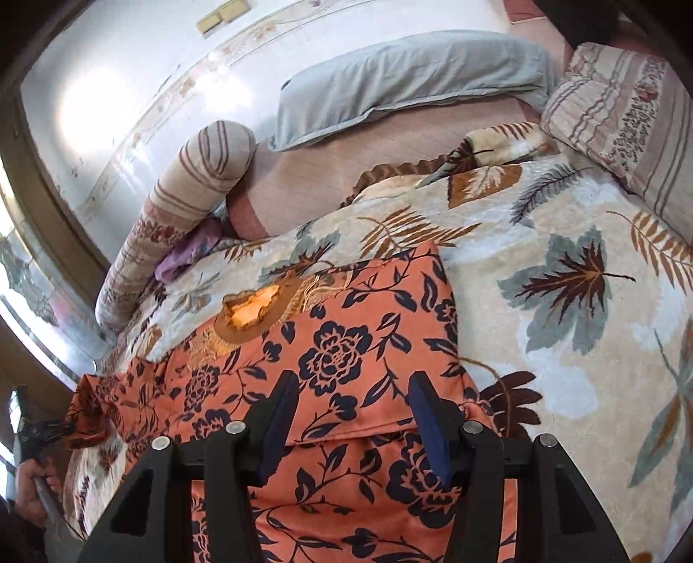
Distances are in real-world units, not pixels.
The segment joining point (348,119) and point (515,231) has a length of 32.7 cm.
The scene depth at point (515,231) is 26.1 cm.
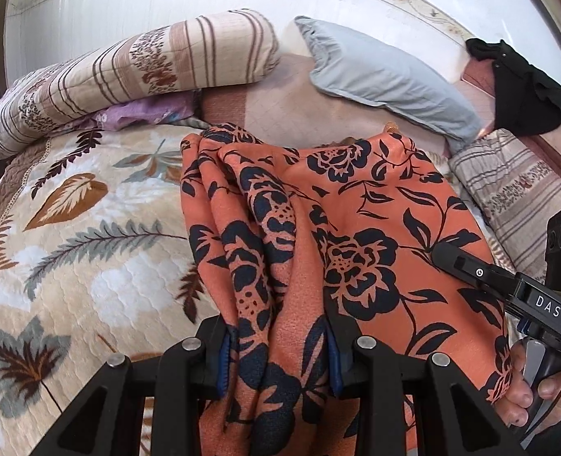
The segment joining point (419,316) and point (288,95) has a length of 54.3 cm.
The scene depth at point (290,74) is 52.6 cm.
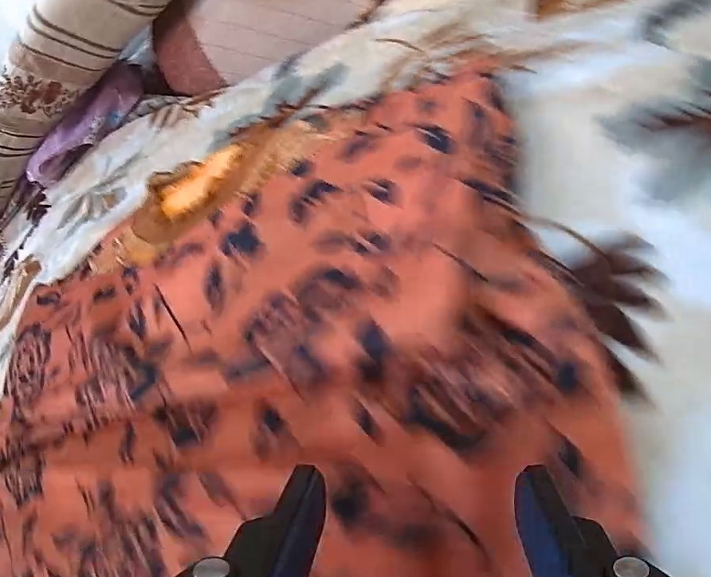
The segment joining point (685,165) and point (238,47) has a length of 52.2 cm.
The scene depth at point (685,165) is 20.5 cm.
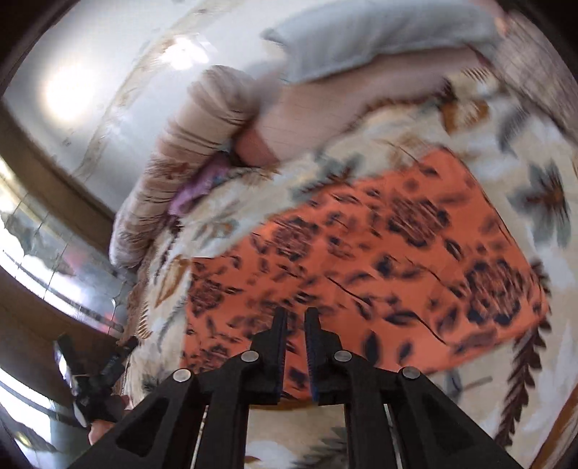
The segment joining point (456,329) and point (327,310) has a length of 12.5 cm.
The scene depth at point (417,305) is 17.2 cm.
